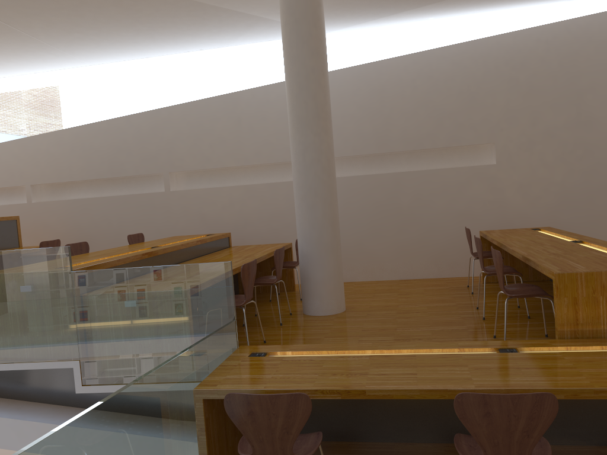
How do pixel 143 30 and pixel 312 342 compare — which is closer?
pixel 312 342

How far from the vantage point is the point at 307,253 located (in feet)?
16.6

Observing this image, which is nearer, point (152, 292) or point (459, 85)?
point (152, 292)

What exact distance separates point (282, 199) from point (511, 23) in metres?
3.58

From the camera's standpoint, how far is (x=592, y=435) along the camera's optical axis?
2956 mm

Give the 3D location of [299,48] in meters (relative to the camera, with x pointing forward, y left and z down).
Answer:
(4.93, 0.04, -1.68)

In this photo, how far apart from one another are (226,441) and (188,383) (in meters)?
0.43

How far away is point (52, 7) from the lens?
5.60 meters

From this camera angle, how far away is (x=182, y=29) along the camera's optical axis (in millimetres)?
6364

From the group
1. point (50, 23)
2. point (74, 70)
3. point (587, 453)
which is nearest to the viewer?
point (587, 453)

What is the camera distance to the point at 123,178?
25.2ft

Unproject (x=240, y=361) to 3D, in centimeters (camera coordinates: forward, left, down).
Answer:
(302, 36, 77)

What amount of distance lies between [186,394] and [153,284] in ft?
3.09

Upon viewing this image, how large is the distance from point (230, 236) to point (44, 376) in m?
3.12

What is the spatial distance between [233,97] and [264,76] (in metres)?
0.50

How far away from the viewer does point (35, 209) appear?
7745 millimetres

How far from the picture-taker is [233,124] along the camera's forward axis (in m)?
7.07

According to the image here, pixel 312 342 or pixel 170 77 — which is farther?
pixel 170 77

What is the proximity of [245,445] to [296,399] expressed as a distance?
1.44 feet

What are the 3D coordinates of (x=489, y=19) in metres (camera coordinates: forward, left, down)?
(6.48, -2.29, -2.57)

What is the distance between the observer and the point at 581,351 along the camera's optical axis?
281 centimetres

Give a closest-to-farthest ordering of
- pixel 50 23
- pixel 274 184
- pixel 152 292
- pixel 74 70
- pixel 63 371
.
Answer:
pixel 152 292 → pixel 63 371 → pixel 50 23 → pixel 274 184 → pixel 74 70

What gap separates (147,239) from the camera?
7.43 metres
